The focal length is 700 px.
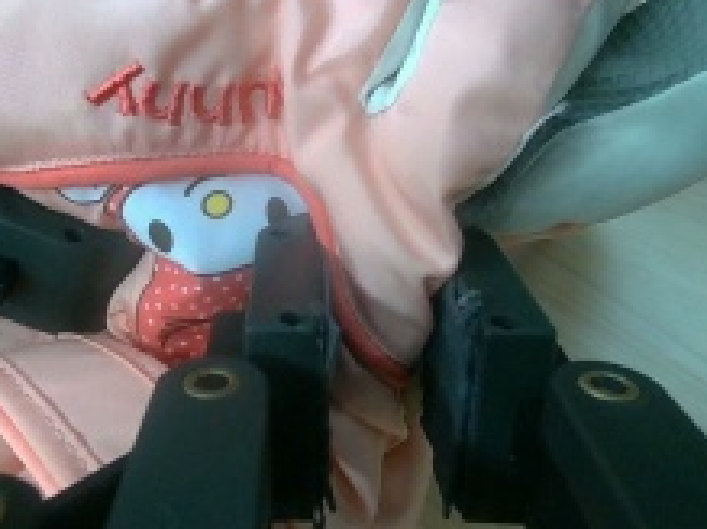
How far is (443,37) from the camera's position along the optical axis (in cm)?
8.2

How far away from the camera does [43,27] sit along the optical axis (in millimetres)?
86

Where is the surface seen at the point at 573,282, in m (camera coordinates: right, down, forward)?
(0.085, 0.007, 0.283)

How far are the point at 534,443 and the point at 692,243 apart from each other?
0.734 ft

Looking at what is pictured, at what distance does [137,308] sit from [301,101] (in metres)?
0.037

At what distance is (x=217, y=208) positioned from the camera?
9.5 centimetres

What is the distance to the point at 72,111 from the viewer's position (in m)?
0.089

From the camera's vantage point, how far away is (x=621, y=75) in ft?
0.296

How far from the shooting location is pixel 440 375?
89 mm

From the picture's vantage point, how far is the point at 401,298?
0.302 feet

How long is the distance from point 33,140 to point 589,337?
226 mm

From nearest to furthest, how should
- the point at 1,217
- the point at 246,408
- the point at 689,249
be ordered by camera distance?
the point at 246,408, the point at 1,217, the point at 689,249

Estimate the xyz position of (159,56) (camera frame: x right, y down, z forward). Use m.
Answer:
(-0.024, -0.026, 0.085)

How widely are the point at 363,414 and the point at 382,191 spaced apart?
1.15 inches

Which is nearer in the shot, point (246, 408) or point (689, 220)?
point (246, 408)

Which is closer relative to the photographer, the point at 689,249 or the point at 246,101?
the point at 246,101

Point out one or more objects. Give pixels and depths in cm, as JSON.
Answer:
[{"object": "glove", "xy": [263, 4], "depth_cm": 8.5}]

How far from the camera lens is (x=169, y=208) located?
94 millimetres
